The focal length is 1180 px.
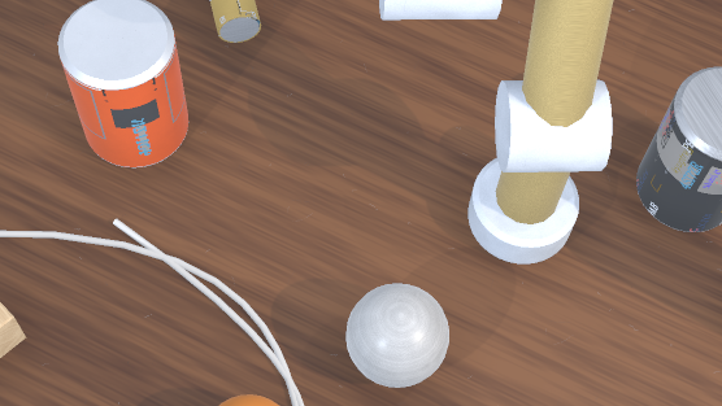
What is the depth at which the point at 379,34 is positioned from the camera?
0.909 metres

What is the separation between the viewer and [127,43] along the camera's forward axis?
763mm

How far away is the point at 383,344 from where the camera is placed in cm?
72.8

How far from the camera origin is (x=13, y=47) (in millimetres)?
890

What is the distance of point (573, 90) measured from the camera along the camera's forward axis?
0.678m

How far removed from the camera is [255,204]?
837mm

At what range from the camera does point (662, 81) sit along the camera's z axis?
900 millimetres
